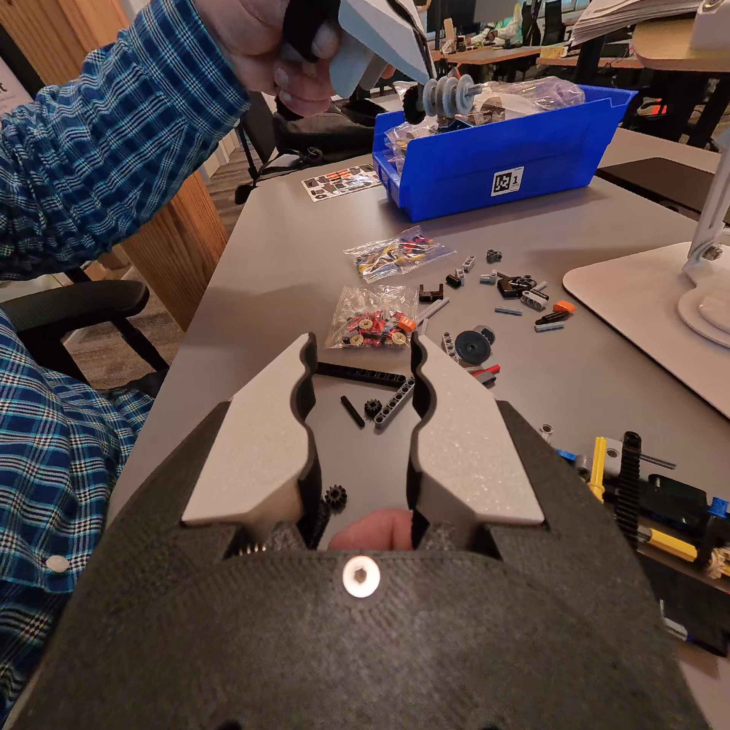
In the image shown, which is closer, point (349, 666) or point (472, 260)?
point (349, 666)

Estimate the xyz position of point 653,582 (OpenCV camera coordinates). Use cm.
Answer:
(12.5, 9.4, 13.3)

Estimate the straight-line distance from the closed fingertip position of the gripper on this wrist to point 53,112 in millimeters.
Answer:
349

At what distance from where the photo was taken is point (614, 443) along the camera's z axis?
172 millimetres

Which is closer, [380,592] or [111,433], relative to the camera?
[380,592]

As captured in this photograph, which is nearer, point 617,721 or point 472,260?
point 617,721

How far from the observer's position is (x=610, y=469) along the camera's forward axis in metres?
0.16

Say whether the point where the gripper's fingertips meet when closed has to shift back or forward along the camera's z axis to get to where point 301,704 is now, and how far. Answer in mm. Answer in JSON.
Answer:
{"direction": "back", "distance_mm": 115}

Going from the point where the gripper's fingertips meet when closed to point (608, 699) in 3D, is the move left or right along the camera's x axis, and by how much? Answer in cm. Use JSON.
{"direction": "right", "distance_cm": 3.0}

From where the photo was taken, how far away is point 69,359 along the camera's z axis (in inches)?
17.35

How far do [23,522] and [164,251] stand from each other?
0.67 meters

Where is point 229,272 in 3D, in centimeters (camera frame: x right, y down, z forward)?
(-18.6, -12.6, 41.9)

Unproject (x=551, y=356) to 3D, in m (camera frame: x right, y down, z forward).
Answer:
(0.148, -0.007, 0.242)

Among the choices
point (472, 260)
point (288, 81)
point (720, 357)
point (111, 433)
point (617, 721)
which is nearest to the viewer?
point (617, 721)

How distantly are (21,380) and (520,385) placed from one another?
334 mm

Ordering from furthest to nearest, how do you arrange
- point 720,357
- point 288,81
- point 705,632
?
point 288,81, point 720,357, point 705,632

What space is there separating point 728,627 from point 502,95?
52.1 cm

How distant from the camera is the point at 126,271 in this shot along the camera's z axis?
7.731ft

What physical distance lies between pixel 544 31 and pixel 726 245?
7431 mm

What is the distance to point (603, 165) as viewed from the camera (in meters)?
0.49

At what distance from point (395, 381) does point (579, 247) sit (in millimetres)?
277

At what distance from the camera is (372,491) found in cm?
19.0

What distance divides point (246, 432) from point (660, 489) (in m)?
0.21

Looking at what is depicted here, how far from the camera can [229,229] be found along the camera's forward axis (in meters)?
2.62

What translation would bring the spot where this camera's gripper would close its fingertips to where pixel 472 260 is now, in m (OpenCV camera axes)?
(0.119, -0.101, 0.189)

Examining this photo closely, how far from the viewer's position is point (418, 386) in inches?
4.18

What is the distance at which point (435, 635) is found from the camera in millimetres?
43
